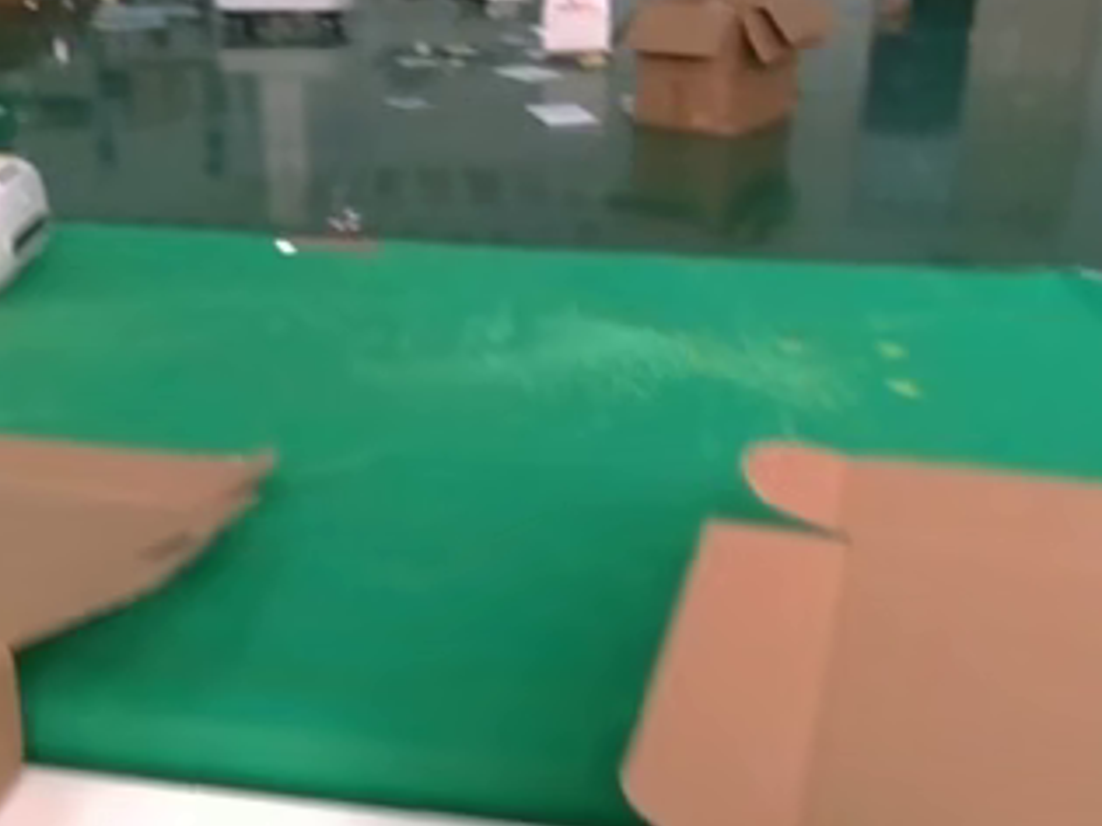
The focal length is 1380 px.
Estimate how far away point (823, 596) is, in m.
0.439
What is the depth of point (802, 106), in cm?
513.9
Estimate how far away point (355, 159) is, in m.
4.565
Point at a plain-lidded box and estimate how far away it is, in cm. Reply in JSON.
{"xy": [718, 47], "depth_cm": 448.6}
